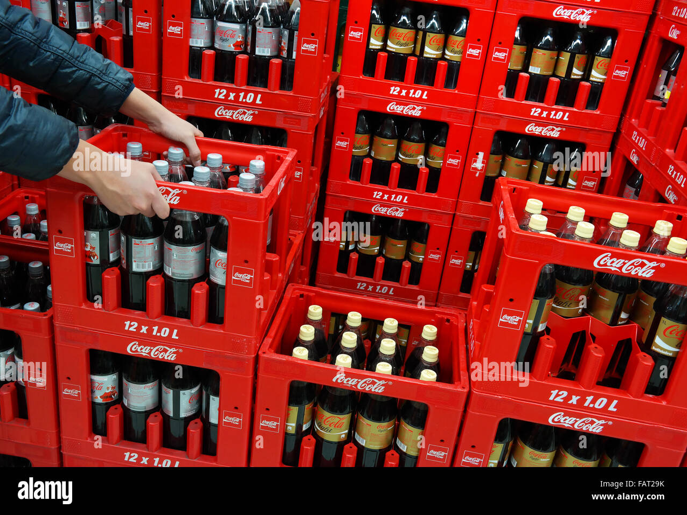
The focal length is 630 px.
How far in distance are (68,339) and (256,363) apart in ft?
1.99

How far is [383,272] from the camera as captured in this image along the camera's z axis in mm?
3474

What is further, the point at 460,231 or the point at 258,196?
the point at 460,231

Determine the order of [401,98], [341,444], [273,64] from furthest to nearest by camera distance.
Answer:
[401,98] → [273,64] → [341,444]

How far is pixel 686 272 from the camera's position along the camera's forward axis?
167 centimetres

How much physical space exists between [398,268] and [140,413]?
1.71m

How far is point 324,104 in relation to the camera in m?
2.94

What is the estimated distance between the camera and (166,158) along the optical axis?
85.3 inches

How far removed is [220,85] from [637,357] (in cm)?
185

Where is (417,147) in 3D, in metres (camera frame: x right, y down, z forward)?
(0.37, -0.55, 3.17)

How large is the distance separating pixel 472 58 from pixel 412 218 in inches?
32.3

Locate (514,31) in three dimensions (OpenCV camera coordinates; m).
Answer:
(0.76, -1.00, 2.80)

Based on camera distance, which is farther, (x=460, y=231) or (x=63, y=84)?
(x=460, y=231)

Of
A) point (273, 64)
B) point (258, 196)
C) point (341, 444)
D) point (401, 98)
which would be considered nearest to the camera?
point (258, 196)

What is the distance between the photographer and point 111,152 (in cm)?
214

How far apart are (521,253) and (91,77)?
143cm

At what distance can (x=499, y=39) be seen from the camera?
2.82m

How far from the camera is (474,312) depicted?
221 cm

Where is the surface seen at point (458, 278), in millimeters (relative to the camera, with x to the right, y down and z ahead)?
(607, 109, 3319)

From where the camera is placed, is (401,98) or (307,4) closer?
(307,4)

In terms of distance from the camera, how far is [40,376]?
209cm

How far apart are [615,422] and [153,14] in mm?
2232
